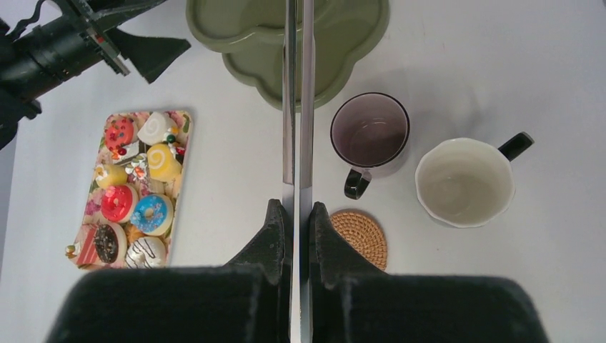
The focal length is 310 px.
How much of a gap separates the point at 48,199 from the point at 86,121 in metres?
0.18

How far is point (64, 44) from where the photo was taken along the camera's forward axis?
335 mm

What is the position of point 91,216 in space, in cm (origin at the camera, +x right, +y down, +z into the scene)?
(-40.7, 8.5, 57.9)

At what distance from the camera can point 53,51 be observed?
1.095ft

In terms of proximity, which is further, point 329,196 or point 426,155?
point 329,196

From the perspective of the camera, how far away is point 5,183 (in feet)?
2.29

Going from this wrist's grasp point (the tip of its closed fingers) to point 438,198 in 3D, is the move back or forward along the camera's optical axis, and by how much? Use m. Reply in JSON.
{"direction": "forward", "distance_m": 0.225}

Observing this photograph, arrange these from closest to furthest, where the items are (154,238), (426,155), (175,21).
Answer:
1. (426,155)
2. (154,238)
3. (175,21)

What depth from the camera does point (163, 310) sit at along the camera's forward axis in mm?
31

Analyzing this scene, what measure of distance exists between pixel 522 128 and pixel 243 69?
0.42m

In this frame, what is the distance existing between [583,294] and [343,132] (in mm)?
312

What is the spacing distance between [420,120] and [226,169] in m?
0.31

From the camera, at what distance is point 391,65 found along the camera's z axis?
1.460 ft

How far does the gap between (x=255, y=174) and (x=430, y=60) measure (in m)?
0.30

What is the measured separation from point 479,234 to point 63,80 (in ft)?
1.73

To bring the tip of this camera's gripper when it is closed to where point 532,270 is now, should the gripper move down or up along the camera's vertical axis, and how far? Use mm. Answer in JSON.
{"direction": "down", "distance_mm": 93}

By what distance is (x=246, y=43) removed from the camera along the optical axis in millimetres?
372

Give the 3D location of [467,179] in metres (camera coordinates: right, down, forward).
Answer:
(0.188, 0.009, 0.358)

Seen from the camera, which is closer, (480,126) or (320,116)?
(480,126)

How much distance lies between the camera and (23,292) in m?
0.61

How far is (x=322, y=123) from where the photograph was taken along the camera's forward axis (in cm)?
46.3

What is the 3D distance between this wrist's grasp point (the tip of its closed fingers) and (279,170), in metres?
0.33

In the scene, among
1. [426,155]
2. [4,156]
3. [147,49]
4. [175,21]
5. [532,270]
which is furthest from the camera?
[4,156]

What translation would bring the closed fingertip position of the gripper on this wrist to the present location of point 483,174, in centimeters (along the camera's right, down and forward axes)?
(18.9, -1.4, 17.3)

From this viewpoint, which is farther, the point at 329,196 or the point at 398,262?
the point at 329,196

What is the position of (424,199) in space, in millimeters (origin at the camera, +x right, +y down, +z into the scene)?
(115, 27, 299)

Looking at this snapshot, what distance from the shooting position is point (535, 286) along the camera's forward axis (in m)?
0.34
